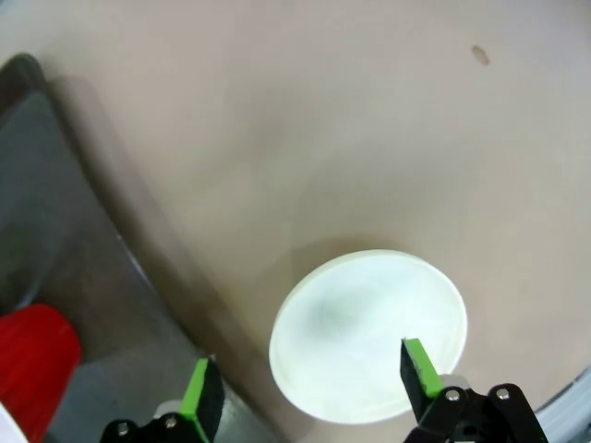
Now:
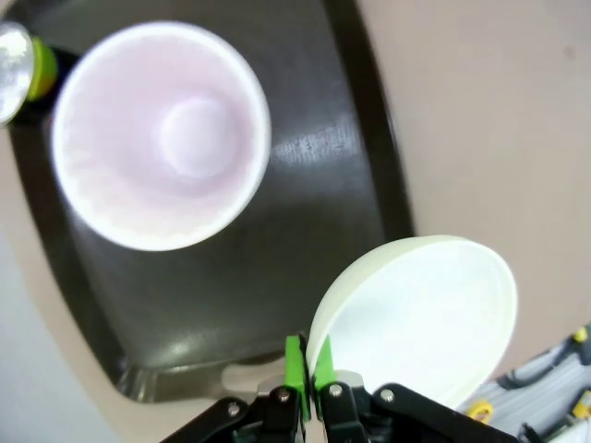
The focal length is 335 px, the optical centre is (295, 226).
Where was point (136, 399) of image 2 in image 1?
out of view
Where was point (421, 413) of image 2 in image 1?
on the gripper
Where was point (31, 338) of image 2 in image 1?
out of view
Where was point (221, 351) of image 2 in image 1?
out of view
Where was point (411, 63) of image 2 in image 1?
[195, 210]
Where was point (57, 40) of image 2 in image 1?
out of view
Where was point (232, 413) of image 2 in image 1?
on the gripper
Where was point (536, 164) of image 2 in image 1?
[438, 259]
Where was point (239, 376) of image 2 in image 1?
out of view
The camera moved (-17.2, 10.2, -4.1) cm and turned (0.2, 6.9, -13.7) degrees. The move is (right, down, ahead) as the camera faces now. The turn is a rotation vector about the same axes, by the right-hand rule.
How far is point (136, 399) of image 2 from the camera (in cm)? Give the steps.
In image 1: out of view, so can't triangulate
Estimated depth: about 25.5 cm
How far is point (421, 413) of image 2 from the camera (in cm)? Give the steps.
In image 1: it moves with the camera, so can't triangulate
Estimated depth: about 8.7 cm
